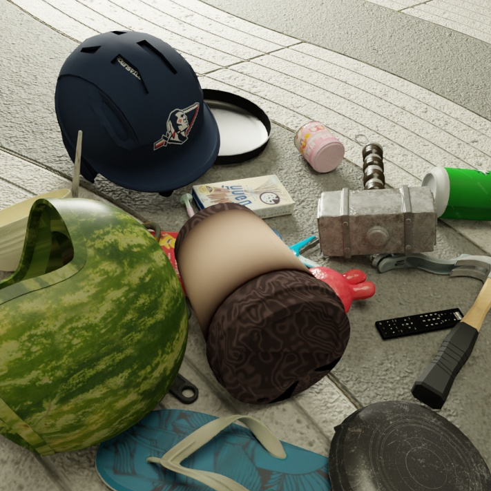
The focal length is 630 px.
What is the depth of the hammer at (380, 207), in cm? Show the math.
Edges: (316, 217), (437, 217)
Real span parallel to the image plane: about 20.2 cm
Span in the image = 437 - 316 = 121 px
Depth = focal length * real span / span in the image = 630 * 20.2 / 121 = 105.2 cm
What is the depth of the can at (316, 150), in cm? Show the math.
Edges: (302, 126), (337, 167)
Real span parallel to the image plane: about 9.8 cm
Span in the image = sqrt((337 - 302)^2 + (167 - 126)^2) = 54 px
Depth = focal length * real span / span in the image = 630 * 9.8 / 54 = 114.3 cm
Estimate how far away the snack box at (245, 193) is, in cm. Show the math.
Edges: (197, 205), (288, 192)
Real span parallel to the image plane: about 15.1 cm
Span in the image = sqrt((288 - 197)^2 + (205 - 192)^2) = 92 px
Depth = focal length * real span / span in the image = 630 * 15.1 / 92 = 103.4 cm
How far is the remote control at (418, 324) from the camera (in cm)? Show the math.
Edges: (377, 331), (463, 316)
Real span parallel to the image plane: about 12.5 cm
Span in the image = sqrt((463 - 377)^2 + (331 - 316)^2) = 87 px
Depth = focal length * real span / span in the image = 630 * 12.5 / 87 = 90.5 cm
